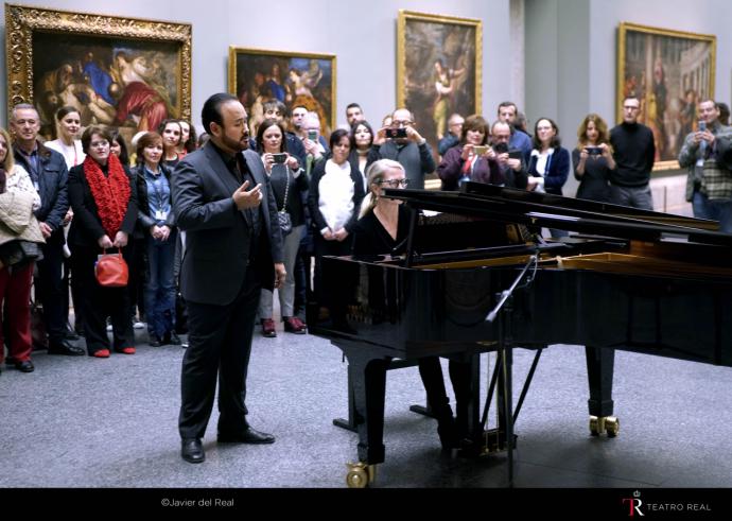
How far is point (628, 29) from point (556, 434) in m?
11.2

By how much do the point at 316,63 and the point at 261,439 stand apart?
6.67 metres

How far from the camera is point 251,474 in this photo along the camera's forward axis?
16.3ft

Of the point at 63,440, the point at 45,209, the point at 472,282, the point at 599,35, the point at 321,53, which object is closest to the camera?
the point at 472,282

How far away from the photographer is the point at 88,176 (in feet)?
25.7

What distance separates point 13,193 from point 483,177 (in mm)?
4073

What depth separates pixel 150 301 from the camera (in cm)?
815

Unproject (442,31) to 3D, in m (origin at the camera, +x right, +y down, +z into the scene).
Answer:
(0.98, -2.91, 12.83)

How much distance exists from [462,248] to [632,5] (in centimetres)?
1179

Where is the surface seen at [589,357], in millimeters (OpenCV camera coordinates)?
(1238, 535, 5609)

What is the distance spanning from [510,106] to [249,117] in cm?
289

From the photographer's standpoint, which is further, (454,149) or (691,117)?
(691,117)

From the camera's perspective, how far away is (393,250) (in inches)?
201

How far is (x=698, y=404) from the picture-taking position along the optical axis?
6.34 meters

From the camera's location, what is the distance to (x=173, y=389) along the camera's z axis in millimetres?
6711

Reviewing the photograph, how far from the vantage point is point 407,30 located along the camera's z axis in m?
12.4

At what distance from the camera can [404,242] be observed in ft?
17.2

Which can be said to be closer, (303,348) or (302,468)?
(302,468)

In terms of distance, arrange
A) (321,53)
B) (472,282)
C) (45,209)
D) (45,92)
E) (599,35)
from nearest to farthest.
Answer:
(472,282) < (45,209) < (45,92) < (321,53) < (599,35)

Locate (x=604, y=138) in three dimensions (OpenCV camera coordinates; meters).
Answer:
(2.51, -1.29, 10.66)

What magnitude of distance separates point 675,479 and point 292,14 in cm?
768

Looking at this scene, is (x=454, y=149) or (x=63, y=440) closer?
(x=63, y=440)

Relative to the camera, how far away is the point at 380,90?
1212 centimetres
